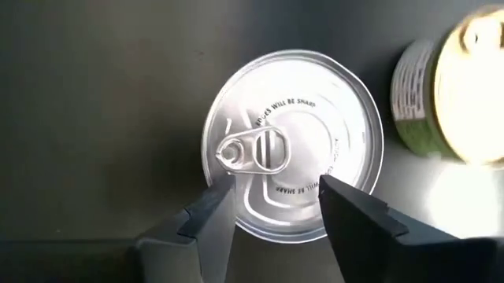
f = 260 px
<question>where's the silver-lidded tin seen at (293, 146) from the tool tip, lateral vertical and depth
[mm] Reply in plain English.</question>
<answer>You'd move 5 mm right, 15 mm up and 9 mm forward.</answer>
